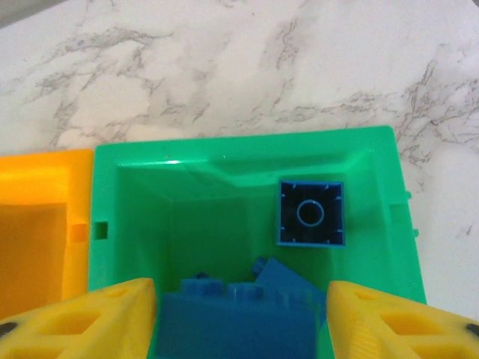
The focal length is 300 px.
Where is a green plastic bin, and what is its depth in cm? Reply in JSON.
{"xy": [183, 209], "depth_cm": 18.8}
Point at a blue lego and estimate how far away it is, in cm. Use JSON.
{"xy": [311, 206], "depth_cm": 14.5}
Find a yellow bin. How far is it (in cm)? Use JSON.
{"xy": [46, 187], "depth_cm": 13.9}
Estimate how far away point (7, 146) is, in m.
0.210
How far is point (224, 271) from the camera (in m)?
0.178
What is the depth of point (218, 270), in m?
0.179
